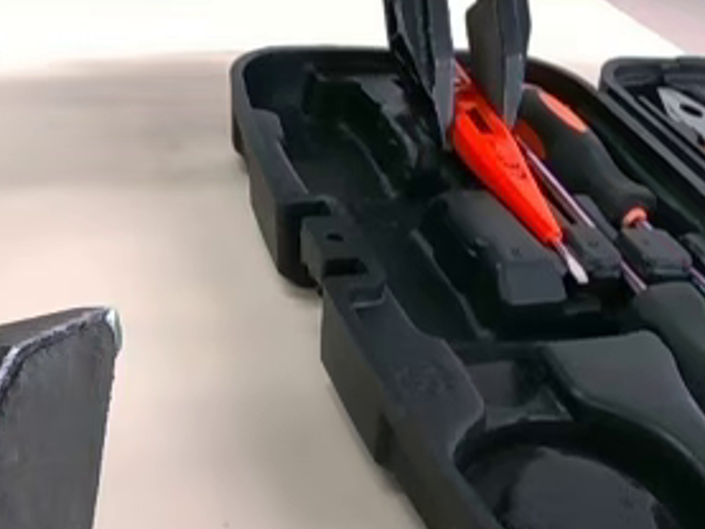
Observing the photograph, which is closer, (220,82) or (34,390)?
(34,390)

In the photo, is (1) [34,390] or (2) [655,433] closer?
(1) [34,390]

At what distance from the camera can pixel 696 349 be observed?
0.811 feet

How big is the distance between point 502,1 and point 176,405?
0.173 metres

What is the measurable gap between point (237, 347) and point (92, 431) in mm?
164

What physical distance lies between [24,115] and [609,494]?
232 mm

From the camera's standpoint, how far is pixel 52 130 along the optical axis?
0.336 metres

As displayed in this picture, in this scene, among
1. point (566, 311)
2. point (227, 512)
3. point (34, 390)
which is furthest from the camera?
point (566, 311)

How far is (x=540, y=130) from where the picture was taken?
0.335m

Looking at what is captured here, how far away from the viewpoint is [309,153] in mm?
328

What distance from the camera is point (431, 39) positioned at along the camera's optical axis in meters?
0.320

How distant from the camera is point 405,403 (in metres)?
0.217

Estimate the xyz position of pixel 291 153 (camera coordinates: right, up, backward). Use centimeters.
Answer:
(-1.9, 3.5, -32.5)

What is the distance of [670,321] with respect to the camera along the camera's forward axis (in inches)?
10.01

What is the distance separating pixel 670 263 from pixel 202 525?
15.0 cm

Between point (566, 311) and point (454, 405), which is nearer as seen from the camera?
point (454, 405)

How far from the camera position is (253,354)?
0.256 m

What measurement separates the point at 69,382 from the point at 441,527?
0.131 meters

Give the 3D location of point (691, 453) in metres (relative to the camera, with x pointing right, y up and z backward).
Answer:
(0.074, -0.041, -0.216)

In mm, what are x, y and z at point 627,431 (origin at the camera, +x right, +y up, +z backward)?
(62, -37, -223)

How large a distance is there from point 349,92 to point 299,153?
3.4cm

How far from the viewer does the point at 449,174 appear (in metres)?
0.318

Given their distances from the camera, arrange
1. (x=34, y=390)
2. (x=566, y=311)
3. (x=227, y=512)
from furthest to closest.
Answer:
(x=566, y=311) → (x=227, y=512) → (x=34, y=390)
